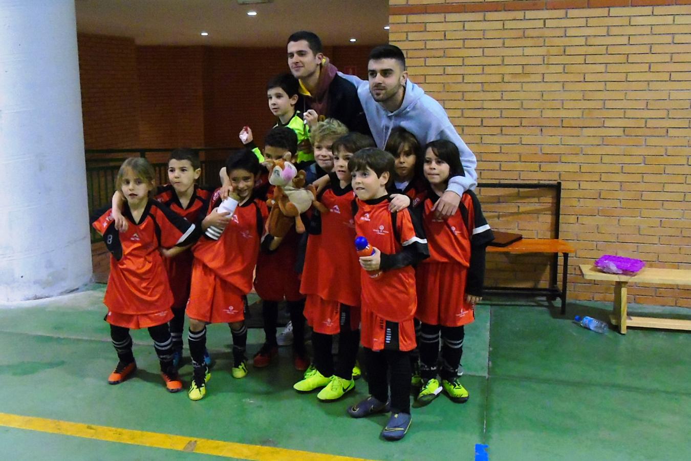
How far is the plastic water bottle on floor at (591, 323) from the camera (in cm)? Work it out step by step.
Edge pixels: (574, 317), (607, 329)
Actual span ≈ 30.4 cm
Apparent span = √((607 − 574)² + (329 − 317)²) = 35 px
Focal length ≈ 600 px
Depth = focal length × actual span ÷ apparent span = 600 × 30.4 ÷ 35 = 521.1 cm
